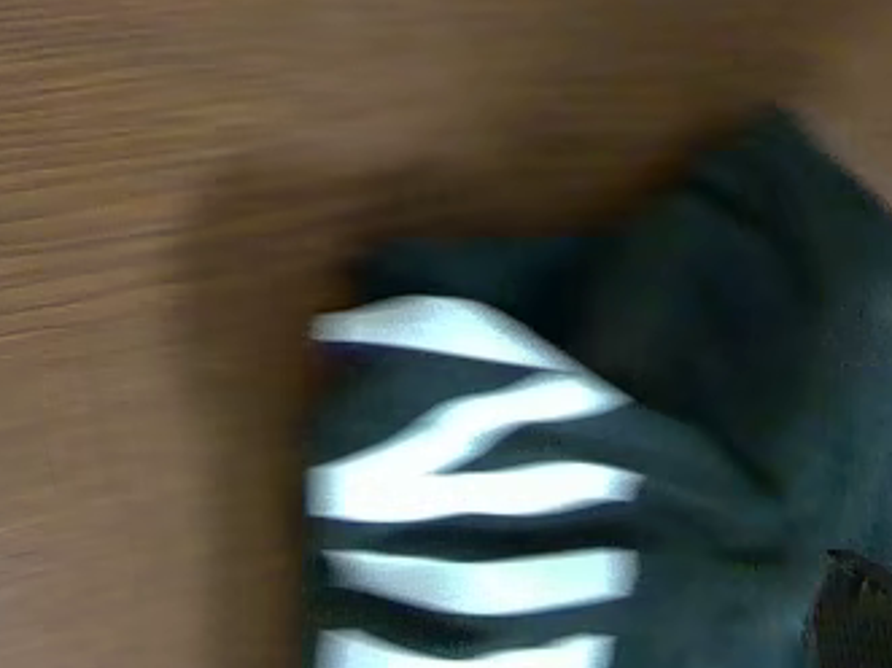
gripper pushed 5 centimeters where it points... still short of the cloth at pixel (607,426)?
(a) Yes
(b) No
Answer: (a)
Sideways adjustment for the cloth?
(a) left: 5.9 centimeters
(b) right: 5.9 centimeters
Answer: (b)
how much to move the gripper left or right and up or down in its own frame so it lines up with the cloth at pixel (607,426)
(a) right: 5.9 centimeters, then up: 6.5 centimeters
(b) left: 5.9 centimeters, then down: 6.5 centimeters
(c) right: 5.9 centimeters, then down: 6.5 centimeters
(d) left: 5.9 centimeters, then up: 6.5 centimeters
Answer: (c)
